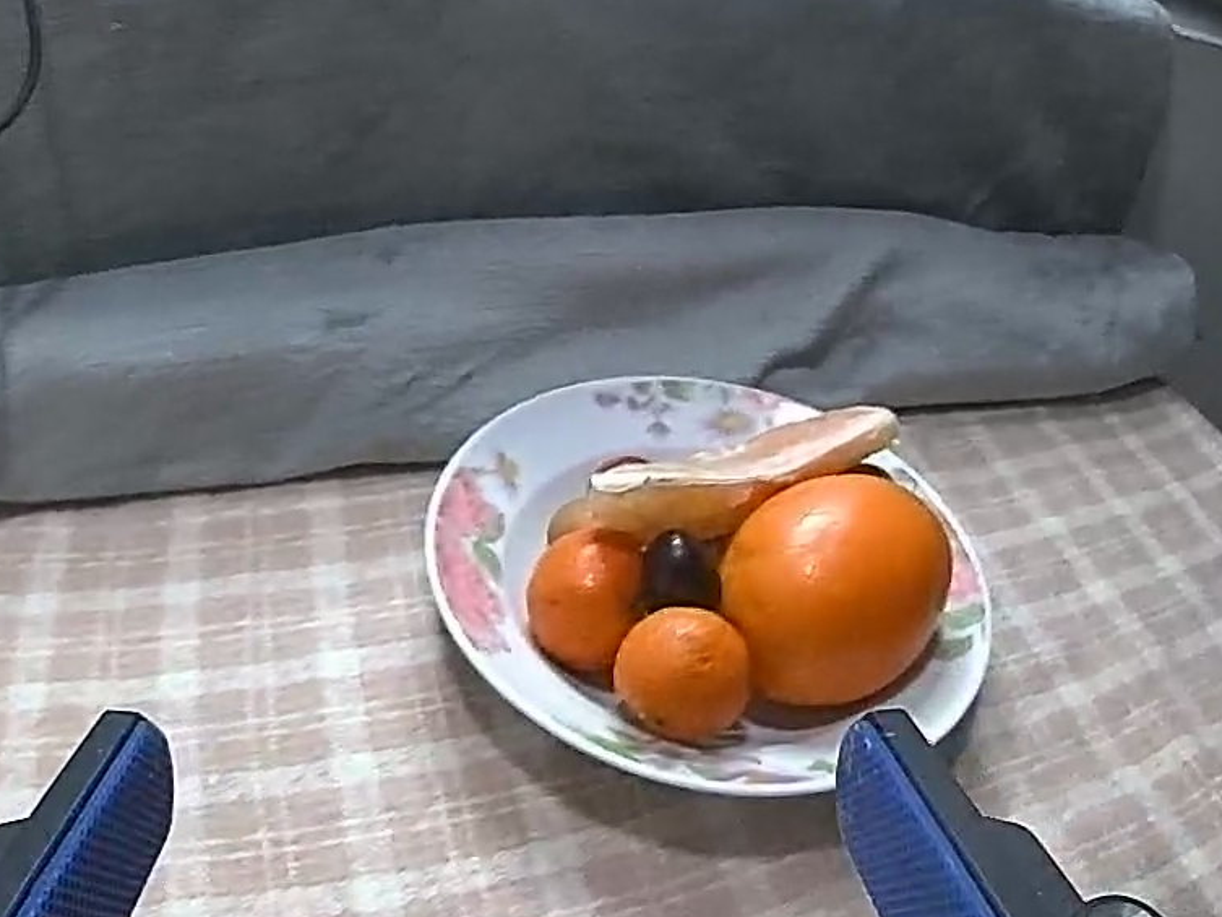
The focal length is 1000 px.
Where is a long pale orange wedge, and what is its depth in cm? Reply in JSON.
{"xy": [646, 499], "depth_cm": 27.1}
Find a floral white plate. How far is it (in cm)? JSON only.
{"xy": [492, 507], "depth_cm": 31.7}
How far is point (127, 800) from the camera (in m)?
0.10
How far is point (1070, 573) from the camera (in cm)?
34.7
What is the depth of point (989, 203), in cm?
43.5
